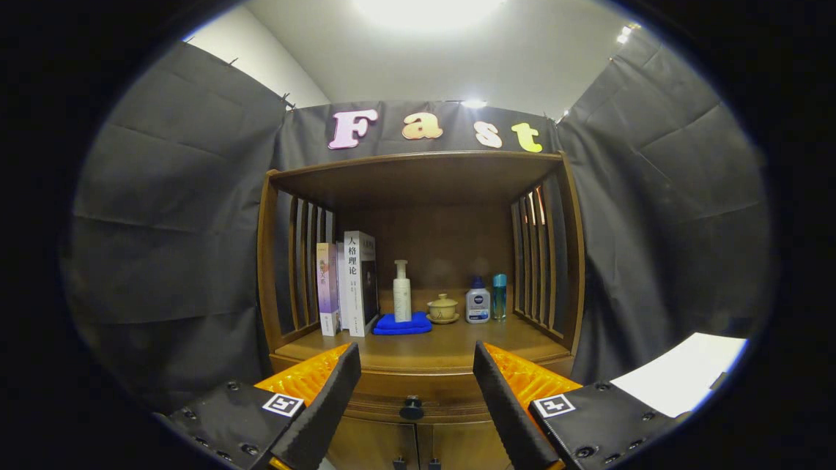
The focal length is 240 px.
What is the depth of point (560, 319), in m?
0.408
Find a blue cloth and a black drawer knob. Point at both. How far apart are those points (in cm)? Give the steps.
Blue cloth: at (419, 324), depth ≈ 52.1 cm
Black drawer knob: at (409, 412), depth ≈ 29.4 cm
Offset across the image ≈ 10.0 cm
Depth offset = 52.1 - 29.4 = 22.7 cm
Straight-line distance = √(offset across the image² + depth offset²) = √(10.0² + 22.7²) = 24.8 cm
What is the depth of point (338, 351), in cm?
13.0
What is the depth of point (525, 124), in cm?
125.9
